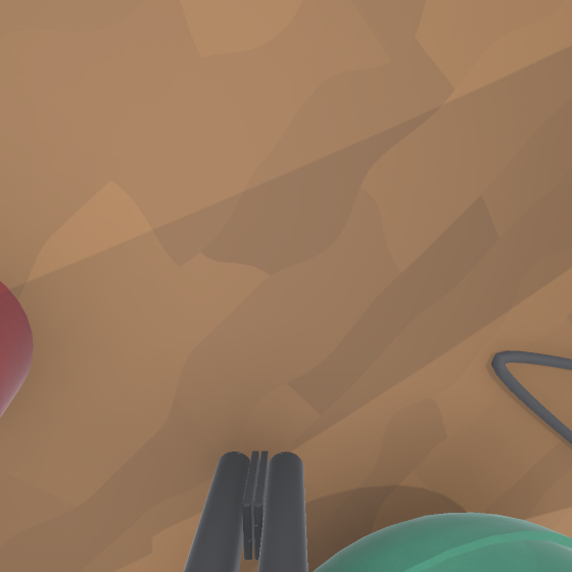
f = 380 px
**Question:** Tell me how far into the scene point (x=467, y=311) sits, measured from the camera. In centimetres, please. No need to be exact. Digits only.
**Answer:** 13

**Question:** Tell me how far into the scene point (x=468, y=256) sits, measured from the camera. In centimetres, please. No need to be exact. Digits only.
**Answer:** 12

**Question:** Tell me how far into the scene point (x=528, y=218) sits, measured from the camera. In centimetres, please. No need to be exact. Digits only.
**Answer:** 13

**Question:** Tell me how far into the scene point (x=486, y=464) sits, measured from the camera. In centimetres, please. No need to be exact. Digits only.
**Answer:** 15

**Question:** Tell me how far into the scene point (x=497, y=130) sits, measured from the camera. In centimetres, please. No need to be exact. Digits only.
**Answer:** 12

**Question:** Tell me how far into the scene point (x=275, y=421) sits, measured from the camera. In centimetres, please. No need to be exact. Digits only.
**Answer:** 12

